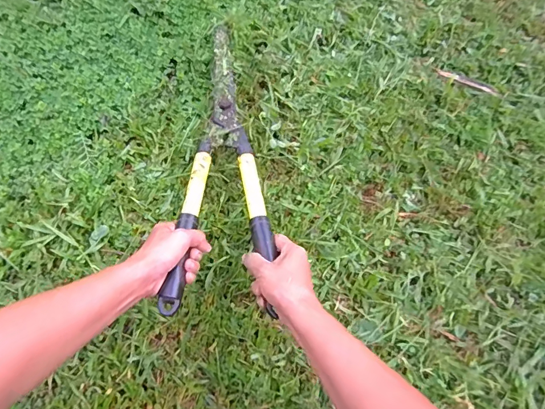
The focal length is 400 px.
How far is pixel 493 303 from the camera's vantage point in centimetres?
66.3

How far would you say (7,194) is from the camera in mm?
596

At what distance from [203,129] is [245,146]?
3.14 inches

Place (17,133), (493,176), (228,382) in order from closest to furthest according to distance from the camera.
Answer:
(228,382)
(17,133)
(493,176)

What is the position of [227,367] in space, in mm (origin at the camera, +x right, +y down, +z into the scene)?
(-63, 226, 561)

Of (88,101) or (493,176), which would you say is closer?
(88,101)

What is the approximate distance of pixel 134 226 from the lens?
611 millimetres

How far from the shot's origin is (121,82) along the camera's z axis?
0.689m

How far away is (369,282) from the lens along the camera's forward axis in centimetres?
64.7

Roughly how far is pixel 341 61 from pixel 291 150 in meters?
0.226

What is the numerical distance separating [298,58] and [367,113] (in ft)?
0.544

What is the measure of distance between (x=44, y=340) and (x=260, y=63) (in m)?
0.584

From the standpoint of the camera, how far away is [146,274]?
458 millimetres

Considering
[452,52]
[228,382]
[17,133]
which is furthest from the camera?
[452,52]

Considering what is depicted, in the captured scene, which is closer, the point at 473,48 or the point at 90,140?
the point at 90,140

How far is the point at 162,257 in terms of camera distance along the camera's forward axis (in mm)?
473

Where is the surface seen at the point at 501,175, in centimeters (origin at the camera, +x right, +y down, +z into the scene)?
(39.1, -5.1, 75.6)

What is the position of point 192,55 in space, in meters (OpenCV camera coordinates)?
(-0.148, -0.276, 0.730)

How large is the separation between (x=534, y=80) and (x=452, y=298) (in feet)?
1.596

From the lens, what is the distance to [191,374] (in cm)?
56.1

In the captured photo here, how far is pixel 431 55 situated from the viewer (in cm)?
83.1

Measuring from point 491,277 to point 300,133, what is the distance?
37.5cm

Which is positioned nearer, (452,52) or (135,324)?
(135,324)
